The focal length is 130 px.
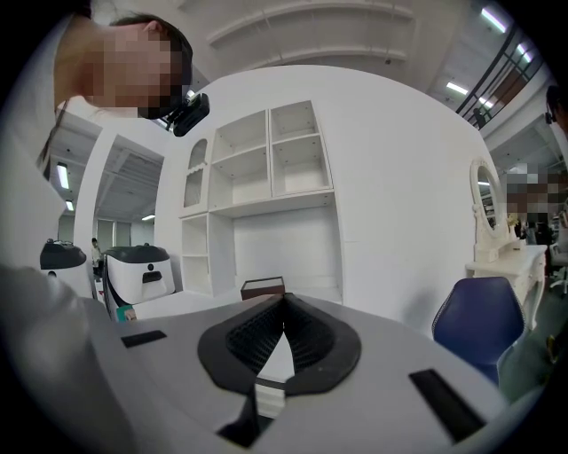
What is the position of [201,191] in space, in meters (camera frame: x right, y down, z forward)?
(-0.512, -0.225, 0.724)

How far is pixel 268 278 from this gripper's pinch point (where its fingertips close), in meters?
0.618

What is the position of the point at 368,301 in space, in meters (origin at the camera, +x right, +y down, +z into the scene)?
(0.489, 0.434, 0.654)

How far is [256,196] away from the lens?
35.27 inches

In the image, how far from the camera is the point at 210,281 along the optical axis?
2.179 ft

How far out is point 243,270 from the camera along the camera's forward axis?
0.880 meters

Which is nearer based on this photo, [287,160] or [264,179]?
[287,160]

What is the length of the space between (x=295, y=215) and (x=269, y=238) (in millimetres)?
224

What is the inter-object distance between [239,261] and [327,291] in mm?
602

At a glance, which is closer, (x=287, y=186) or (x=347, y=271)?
(x=347, y=271)

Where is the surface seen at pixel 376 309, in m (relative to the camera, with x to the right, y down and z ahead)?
(0.544, 0.483, 0.636)

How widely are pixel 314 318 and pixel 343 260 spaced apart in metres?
0.494

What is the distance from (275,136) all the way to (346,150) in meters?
0.460

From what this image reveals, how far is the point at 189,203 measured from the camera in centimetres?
75.2

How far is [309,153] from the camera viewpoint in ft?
2.395

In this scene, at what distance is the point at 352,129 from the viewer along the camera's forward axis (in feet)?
2.472

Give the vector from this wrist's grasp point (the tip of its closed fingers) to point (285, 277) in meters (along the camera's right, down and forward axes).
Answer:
(0.007, 0.251, 0.696)

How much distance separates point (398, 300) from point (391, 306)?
5.8 centimetres

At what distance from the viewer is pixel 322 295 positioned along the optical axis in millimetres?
615

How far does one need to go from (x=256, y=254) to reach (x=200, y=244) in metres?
0.453

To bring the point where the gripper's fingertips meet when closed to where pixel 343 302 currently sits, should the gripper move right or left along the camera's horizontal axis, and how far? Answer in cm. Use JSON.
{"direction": "right", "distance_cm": 25.1}

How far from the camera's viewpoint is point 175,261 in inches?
42.37

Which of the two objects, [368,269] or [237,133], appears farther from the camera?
[237,133]

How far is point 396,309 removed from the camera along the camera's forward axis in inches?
23.69

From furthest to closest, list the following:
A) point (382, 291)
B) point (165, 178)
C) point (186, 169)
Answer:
point (165, 178) > point (186, 169) > point (382, 291)

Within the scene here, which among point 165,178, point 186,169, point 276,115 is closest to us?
point 276,115

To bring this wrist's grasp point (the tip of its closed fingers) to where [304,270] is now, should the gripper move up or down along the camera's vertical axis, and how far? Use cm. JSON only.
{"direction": "down", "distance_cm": 19.8}
